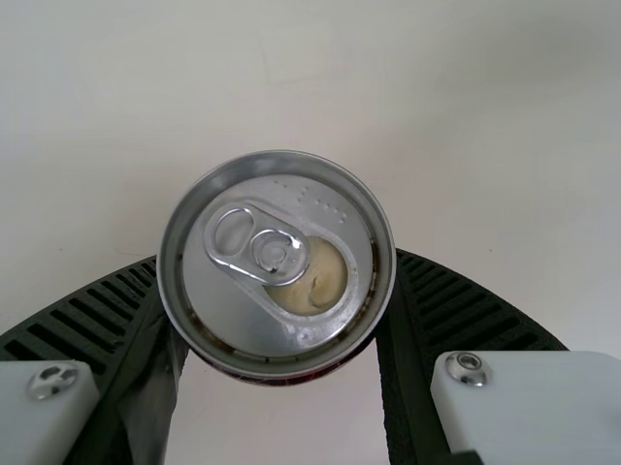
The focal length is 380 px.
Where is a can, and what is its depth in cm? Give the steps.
Location: (245, 232)
Opposite edges: (225, 372), (327, 159)
Apparent size = √((327 - 225)² + (372 - 159)²) = 236 px
Physical size ≈ 6.3 cm
Depth = focal length · physical size / apparent size = 380 · 6.3 / 236 = 10.1 cm
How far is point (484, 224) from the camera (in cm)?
26.6
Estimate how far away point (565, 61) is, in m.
0.317
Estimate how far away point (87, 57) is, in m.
0.298
